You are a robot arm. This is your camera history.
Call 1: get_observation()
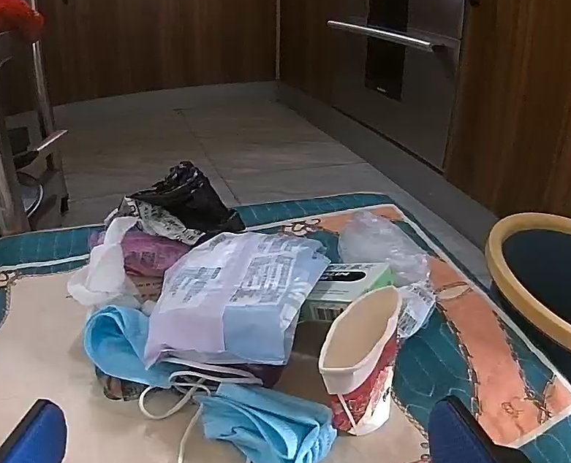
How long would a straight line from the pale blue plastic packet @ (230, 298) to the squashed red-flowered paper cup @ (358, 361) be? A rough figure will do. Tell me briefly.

Around 97 mm.

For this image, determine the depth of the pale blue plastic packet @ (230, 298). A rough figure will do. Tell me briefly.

280 mm.

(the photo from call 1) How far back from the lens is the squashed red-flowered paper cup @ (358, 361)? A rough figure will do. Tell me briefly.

I'd say 220 mm.

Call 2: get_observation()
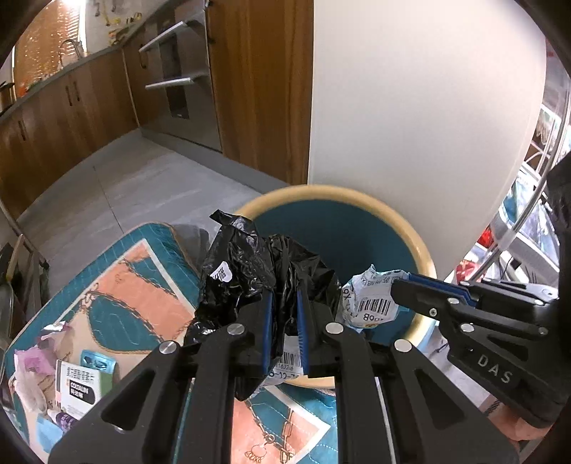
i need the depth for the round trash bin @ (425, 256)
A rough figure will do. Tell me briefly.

It's about 218 mm away.

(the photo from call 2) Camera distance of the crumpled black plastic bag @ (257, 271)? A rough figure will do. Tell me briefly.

121 mm or so.

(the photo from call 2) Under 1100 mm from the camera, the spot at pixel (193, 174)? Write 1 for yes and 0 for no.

1

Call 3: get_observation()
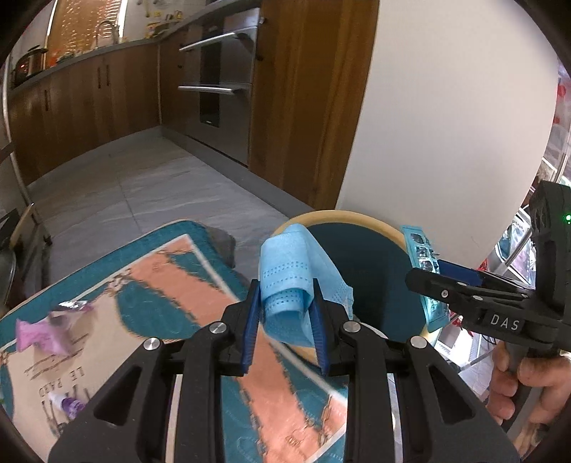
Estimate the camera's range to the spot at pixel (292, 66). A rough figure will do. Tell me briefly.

I'd estimate 449 mm.

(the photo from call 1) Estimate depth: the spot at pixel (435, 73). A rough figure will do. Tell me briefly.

Maybe 950 mm.

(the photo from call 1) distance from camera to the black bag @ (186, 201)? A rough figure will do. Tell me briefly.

Estimated at 399 mm.

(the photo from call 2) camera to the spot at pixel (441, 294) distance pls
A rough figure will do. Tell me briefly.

Estimated at 101 mm.

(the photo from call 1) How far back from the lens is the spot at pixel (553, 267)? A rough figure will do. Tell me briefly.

About 503 mm.

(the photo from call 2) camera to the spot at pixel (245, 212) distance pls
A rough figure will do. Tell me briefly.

Roughly 276 mm.

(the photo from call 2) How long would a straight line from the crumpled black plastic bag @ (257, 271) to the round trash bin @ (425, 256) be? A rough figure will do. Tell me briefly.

Straight line: 207 mm.

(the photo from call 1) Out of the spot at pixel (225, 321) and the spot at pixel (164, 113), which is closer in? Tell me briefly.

The spot at pixel (225, 321) sits closer.

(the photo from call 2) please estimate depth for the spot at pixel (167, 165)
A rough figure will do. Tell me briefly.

Maybe 915 mm.

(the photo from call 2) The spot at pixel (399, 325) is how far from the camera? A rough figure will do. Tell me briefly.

196 mm from the camera.

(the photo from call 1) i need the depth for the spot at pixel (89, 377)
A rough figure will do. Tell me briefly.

291 mm.

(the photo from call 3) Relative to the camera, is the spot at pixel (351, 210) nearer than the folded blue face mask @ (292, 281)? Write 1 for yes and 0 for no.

0

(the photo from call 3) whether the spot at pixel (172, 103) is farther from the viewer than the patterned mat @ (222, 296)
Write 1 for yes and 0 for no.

1

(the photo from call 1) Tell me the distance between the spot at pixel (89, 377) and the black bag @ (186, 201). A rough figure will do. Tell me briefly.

roughly 179 mm

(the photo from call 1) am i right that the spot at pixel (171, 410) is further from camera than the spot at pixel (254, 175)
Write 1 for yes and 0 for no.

0

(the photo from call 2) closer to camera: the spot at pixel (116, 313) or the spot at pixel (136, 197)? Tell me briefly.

That's the spot at pixel (116, 313).

